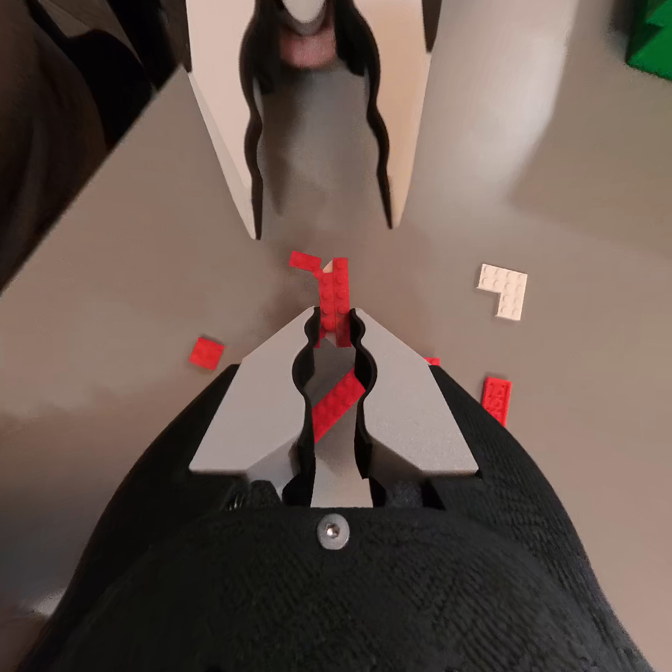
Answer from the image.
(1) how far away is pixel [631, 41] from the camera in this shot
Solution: Estimated at 0.208 m.
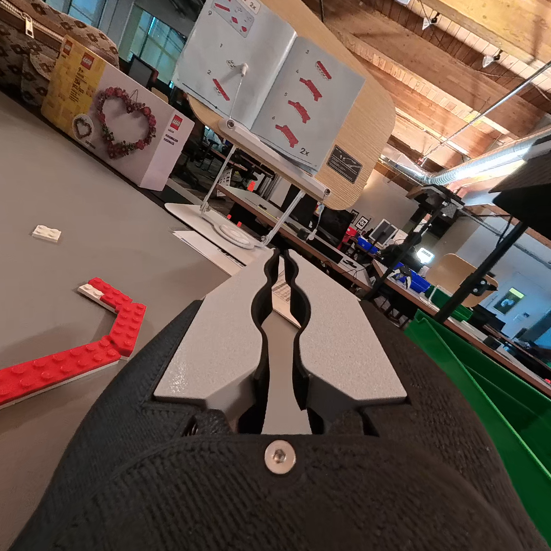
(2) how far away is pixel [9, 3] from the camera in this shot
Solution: Estimated at 0.447 m.
